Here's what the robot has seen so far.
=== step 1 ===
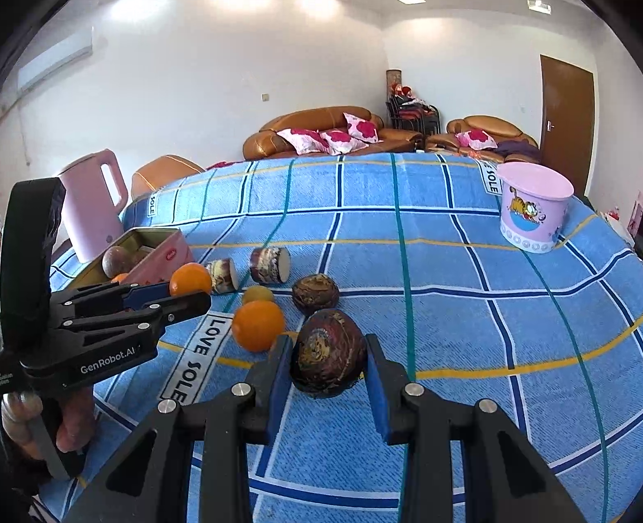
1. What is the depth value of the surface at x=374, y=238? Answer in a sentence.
I'd say 0.277 m.
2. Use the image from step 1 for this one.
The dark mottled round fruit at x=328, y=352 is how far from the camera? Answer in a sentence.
It's roughly 0.100 m from the lens.
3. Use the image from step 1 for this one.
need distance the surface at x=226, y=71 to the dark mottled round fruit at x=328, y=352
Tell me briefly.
Roughly 2.819 m in a straight line.
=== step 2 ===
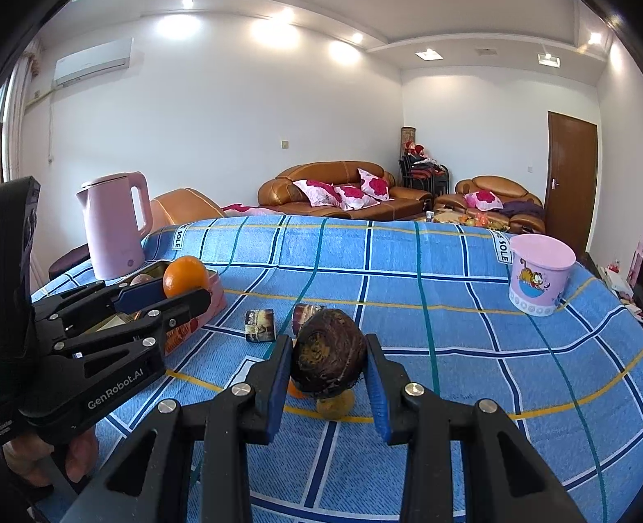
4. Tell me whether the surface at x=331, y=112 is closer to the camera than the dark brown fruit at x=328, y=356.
no
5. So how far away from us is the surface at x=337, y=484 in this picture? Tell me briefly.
Maybe 0.109 m.
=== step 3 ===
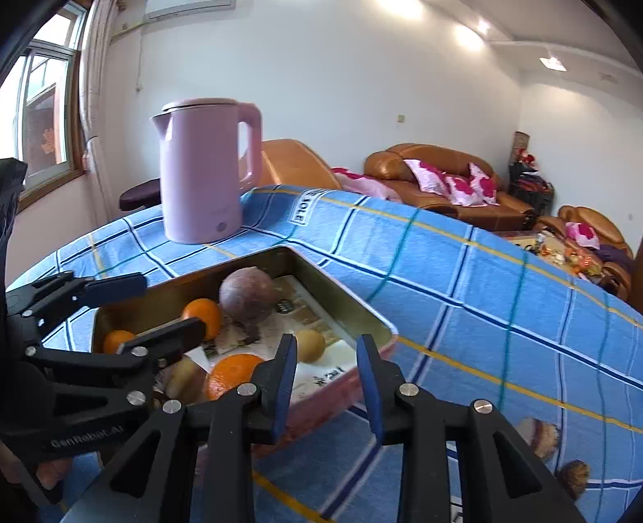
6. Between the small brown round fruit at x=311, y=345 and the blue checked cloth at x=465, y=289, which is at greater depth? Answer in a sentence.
That would be the blue checked cloth.
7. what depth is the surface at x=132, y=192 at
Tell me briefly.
Close to 1.409 m.
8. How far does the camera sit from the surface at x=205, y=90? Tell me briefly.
Depth: 1.555 m.
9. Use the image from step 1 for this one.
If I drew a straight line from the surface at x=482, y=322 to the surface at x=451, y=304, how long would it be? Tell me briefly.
Roughly 0.030 m in a straight line.
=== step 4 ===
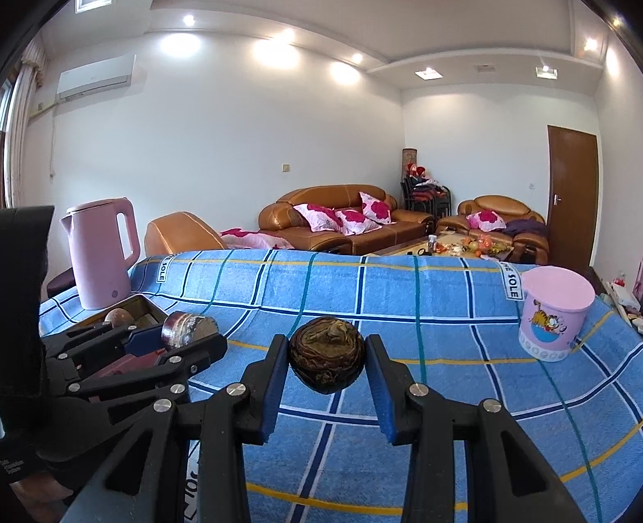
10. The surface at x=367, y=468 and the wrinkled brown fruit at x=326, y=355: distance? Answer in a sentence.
They're about 0.106 m apart.
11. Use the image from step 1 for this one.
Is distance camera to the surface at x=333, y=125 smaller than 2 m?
no
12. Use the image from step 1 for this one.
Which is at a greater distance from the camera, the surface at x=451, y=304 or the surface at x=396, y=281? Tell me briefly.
The surface at x=396, y=281, I'd say.
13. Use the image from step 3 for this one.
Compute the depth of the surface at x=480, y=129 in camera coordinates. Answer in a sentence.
It's 2.587 m away.
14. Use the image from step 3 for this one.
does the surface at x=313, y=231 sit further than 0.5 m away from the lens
no
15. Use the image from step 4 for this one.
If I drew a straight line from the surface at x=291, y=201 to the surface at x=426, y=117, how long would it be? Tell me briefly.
Just about 3.065 m.
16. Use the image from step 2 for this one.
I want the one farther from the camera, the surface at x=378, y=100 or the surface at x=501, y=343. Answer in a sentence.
The surface at x=378, y=100 lies farther out.
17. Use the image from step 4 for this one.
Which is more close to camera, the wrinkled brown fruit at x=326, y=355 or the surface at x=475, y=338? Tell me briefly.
Going with the wrinkled brown fruit at x=326, y=355.
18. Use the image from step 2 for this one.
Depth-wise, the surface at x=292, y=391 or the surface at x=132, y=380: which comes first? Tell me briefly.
the surface at x=132, y=380
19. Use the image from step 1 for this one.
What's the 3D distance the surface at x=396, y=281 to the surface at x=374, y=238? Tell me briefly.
~0.076 m
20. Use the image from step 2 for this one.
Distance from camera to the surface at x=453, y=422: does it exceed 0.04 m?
yes
